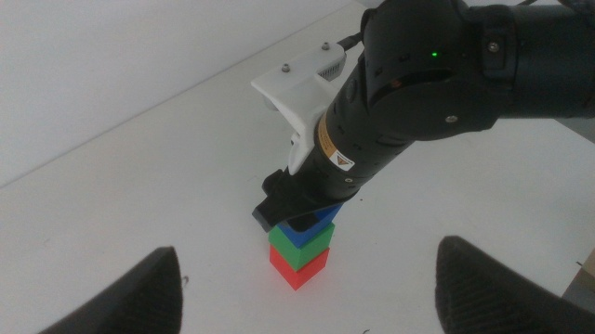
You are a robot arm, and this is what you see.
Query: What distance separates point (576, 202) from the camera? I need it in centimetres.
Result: The distance between the camera and point (576, 202) comes out to 59.5cm.
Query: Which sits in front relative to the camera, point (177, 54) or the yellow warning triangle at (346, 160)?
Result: Between point (177, 54) and the yellow warning triangle at (346, 160), the one that comes first in depth is the yellow warning triangle at (346, 160).
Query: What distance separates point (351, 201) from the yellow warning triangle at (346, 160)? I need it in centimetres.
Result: Taking depth into account, point (351, 201) and the yellow warning triangle at (346, 160) are 33.1cm apart.
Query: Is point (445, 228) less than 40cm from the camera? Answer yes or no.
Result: no
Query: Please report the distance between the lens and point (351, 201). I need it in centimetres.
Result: From the lens, point (351, 201) is about 58.9cm away.
